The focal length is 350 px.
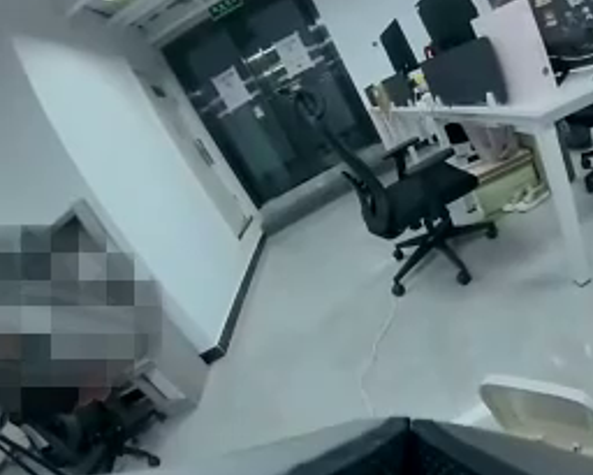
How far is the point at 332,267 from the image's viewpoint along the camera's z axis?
2.60m

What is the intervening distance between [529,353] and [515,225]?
92.6cm

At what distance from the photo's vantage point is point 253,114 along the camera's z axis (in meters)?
4.43

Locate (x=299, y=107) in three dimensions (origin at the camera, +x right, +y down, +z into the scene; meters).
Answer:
(-0.001, -0.585, 1.570)

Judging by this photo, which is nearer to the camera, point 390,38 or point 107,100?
point 390,38

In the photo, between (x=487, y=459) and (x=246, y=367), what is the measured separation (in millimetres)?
2199

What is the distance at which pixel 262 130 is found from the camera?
176.62 inches

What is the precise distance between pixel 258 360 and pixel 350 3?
398.9 cm

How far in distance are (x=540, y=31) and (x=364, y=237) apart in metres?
2.01

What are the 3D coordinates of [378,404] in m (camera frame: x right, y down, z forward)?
(0.294, 0.656, 1.261)

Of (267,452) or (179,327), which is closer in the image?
(267,452)

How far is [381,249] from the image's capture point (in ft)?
7.88

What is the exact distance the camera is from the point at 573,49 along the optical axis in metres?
0.87

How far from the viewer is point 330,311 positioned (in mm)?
2089

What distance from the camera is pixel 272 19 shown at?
4.00 metres

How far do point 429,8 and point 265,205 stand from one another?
3.60 metres

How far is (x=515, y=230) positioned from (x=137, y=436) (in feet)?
8.79

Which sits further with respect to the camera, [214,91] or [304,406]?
[214,91]

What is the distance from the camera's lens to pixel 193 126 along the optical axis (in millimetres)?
4269

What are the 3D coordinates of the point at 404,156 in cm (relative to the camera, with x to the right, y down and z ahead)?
(60.0, -47.5, 191.8)

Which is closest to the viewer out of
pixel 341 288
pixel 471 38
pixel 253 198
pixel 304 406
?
pixel 471 38

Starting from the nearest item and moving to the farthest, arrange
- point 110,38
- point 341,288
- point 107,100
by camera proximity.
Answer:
point 341,288
point 107,100
point 110,38

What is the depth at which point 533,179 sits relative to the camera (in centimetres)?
179.2
